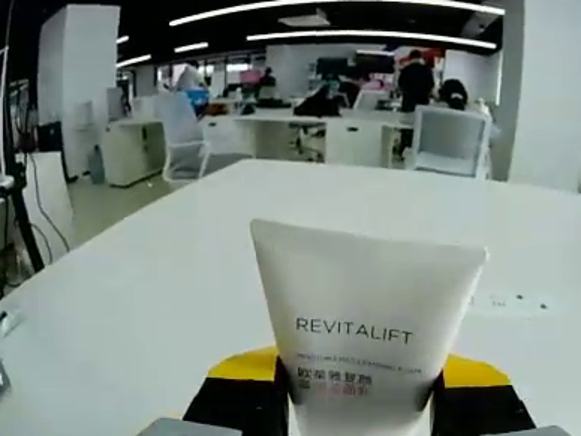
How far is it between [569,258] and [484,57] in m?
5.384

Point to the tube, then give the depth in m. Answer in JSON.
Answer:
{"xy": [366, 367], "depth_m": 0.078}

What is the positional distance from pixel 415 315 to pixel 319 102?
2.366 meters

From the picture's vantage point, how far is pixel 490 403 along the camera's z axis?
62 millimetres

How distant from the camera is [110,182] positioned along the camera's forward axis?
10.638ft

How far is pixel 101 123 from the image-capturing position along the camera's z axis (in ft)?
10.457

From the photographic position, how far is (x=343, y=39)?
15.201 feet

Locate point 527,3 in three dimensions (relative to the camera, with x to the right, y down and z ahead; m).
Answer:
(1.717, -1.693, 1.500)

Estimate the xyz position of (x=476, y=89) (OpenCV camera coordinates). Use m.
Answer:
(3.008, -2.180, 4.285)

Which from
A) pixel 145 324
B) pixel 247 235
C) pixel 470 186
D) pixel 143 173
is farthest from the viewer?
pixel 143 173

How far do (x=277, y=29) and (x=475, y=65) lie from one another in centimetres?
345.4

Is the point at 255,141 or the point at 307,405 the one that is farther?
the point at 255,141

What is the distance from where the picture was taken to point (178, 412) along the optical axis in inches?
8.23

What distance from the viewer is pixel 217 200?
65.7 centimetres

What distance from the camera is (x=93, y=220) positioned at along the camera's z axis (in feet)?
7.898

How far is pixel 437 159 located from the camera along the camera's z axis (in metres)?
1.648

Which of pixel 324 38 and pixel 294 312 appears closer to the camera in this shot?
pixel 294 312

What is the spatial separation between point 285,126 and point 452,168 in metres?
2.024
